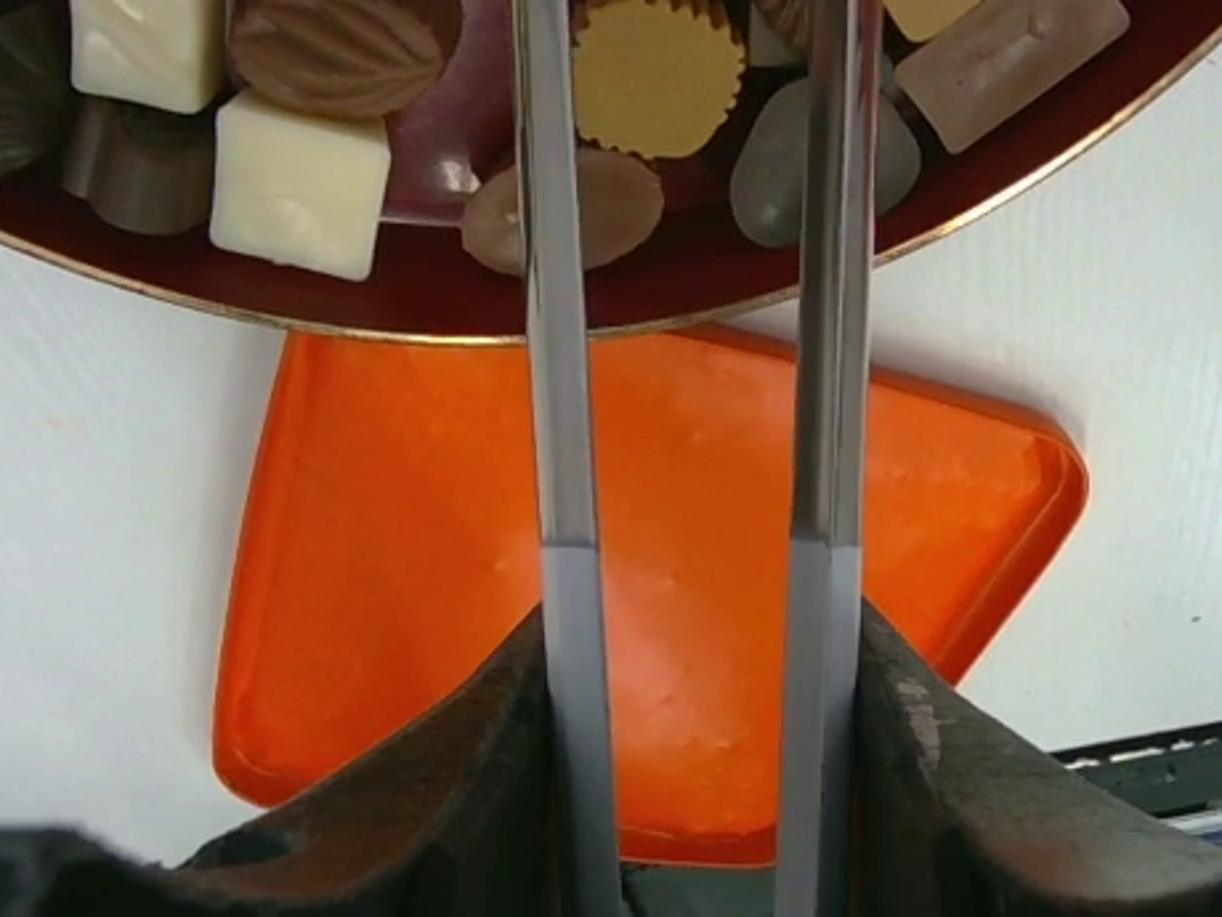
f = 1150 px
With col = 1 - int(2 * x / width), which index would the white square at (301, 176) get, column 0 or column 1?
column 1
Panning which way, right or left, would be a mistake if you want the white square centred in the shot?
right
